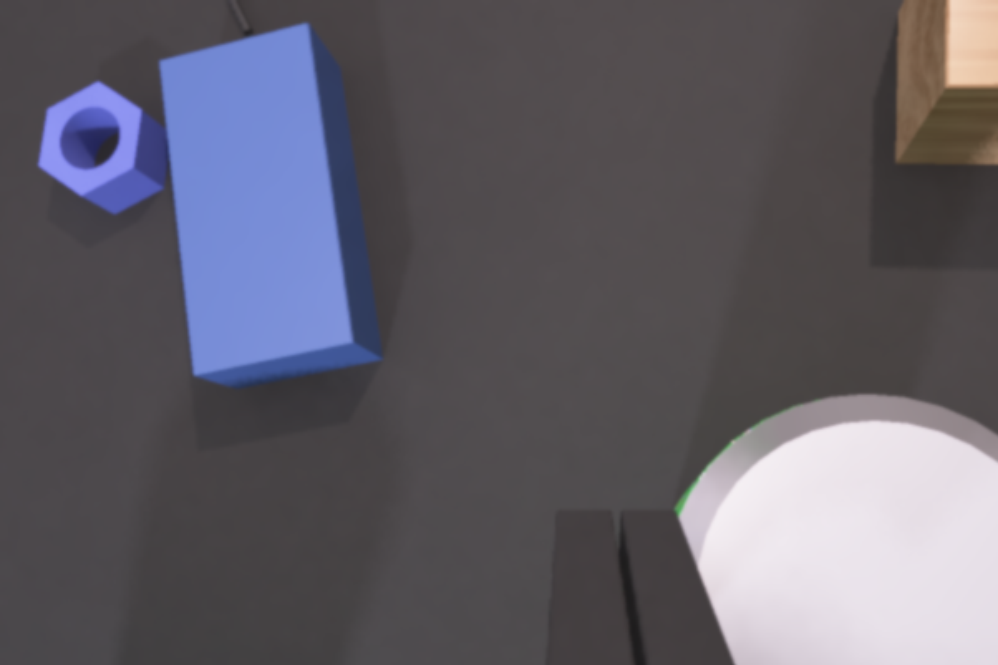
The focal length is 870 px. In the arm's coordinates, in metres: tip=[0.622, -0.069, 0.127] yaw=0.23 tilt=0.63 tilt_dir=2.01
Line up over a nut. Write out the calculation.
Nut: pixel (85, 136)
Spot straight below the gripper: (640, 549)
Error right in the image ≈ -0.175 m
Error up in the image ≈ 0.130 m
Image right, in the arm's axes = (cos(yaw), sin(yaw)) = (cos(0.23), sin(0.23)) = (0.974, 0.228)
Image up, in the arm's axes = (-sin(yaw), cos(yaw)) = (-0.228, 0.974)
Move = error right · image right + error up · image up = -0.175 · (0.974, 0.228) + 0.130 · (-0.228, 0.974) = (-0.200, 0.087) m
Goal = tip + move = (0.622, -0.069) + (-0.200, 0.087) = (0.422, 0.018) m
Distance to move = √((-0.200)² + 0.087²) = 0.218 m
Lined up to begin with (within 0.02 m)? 0.218 ≥ 0.02, so no
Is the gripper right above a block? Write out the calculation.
Block: pixel (978, 82)
Spot straight below the gripper: (640, 549)
Error right in the image ≈ 0.081 m
Error up in the image ≈ 0.109 m
Image right, in the arm's axes = (cos(yaw), sin(yaw)) = (cos(0.23), sin(0.23)) = (0.974, 0.228)
Image up, in the arm's axes = (-sin(yaw), cos(yaw)) = (-0.228, 0.974)
Move = error right · image right + error up · image up = 0.081 · (0.974, 0.228) + 0.109 · (-0.228, 0.974) = (0.054, 0.125) m
Goal = tip + move = (0.622, -0.069) + (0.054, 0.125) = (0.676, 0.056) m
Distance to move = √(0.054² + 0.125²) = 0.136 m
Lined up (within 0.02 m)? 0.136 ≥ 0.02, so no
